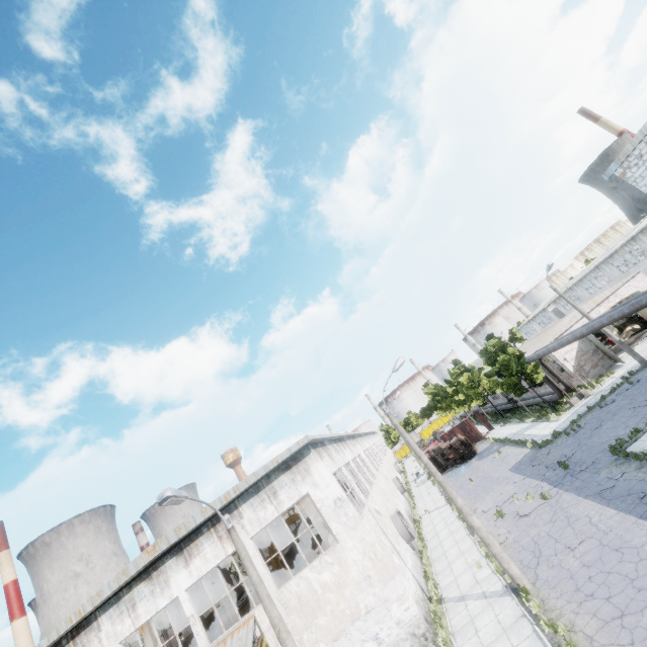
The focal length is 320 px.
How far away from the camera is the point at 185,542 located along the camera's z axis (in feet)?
55.2

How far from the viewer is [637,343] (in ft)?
103

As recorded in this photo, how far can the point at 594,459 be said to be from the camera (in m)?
18.3

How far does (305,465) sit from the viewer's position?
1677 centimetres

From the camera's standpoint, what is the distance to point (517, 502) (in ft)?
66.0

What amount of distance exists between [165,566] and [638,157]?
31908 millimetres

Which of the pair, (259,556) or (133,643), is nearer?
(259,556)

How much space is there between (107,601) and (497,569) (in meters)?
19.5

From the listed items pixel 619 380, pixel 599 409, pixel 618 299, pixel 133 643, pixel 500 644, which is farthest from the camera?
pixel 618 299

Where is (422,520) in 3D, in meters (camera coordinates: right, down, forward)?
(9.29, 18.50, 30.33)

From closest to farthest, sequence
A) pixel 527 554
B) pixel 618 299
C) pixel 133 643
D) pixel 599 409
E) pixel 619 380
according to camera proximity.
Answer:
pixel 527 554 < pixel 599 409 < pixel 619 380 < pixel 133 643 < pixel 618 299

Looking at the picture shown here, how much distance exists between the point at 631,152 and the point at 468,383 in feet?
110

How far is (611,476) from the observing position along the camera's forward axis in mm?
15780

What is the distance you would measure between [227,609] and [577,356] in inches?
1531

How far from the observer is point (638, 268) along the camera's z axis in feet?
145

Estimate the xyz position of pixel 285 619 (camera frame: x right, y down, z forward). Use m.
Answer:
(-1.77, 13.62, 14.92)

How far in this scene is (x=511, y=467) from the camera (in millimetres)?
26307

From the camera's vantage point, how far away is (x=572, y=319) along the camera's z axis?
3294cm

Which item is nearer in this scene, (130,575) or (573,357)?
(130,575)

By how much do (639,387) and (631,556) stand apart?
1673 cm

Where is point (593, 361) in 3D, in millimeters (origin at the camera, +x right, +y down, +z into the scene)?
(26357, 3782, 31614)

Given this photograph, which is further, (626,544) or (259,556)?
(259,556)

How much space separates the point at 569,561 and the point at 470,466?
24389 mm
